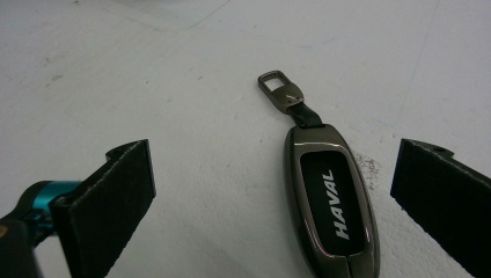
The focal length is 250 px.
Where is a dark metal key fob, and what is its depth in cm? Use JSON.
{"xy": [332, 218], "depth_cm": 12.3}
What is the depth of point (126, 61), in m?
0.225
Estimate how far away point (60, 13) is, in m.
0.287
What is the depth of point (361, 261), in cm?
10.8
